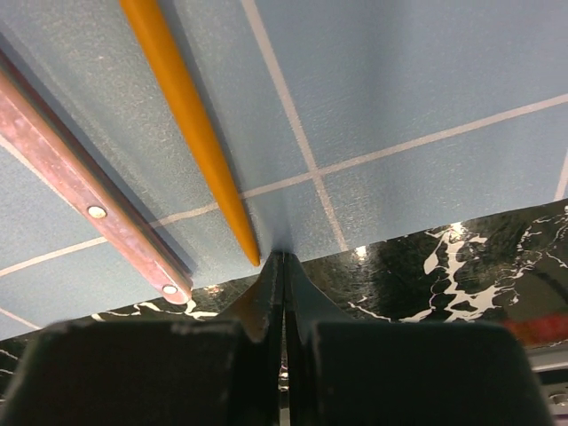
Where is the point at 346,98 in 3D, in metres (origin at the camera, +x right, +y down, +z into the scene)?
(0.017, -0.034, 0.098)

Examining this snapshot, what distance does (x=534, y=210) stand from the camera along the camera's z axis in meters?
0.14

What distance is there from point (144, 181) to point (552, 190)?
0.15 metres

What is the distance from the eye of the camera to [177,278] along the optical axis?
140 millimetres

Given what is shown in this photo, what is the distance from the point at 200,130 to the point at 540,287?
0.19 metres

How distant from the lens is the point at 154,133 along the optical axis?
102 millimetres

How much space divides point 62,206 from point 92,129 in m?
0.04

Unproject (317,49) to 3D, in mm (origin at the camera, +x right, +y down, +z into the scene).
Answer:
(8, -43, 88)

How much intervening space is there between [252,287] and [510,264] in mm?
133

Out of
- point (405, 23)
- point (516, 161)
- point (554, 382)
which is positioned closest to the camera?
point (405, 23)

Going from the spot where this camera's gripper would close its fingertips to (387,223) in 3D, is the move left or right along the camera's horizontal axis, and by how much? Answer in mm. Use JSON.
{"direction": "right", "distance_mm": 41}

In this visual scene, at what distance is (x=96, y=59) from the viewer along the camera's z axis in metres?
0.09

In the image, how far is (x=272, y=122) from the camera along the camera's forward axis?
103 millimetres

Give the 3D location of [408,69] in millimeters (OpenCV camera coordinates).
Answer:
(33, -40, 93)

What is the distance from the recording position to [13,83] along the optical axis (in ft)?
0.28

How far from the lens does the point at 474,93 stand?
100 mm

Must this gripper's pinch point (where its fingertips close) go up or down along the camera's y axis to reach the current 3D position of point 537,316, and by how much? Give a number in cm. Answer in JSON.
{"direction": "down", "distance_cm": 4.2}

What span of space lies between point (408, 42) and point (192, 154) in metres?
0.07

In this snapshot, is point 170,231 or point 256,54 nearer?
point 256,54

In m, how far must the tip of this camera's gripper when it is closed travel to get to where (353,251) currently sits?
0.03

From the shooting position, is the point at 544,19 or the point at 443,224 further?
the point at 443,224

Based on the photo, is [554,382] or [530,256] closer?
[530,256]

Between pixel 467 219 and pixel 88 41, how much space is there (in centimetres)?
14.0

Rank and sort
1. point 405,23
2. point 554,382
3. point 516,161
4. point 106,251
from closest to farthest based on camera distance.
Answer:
point 405,23 < point 516,161 < point 106,251 < point 554,382

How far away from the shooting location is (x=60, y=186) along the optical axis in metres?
0.10

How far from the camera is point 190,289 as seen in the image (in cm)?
14.8

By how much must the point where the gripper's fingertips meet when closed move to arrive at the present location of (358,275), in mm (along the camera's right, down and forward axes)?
(36, 9, 16)
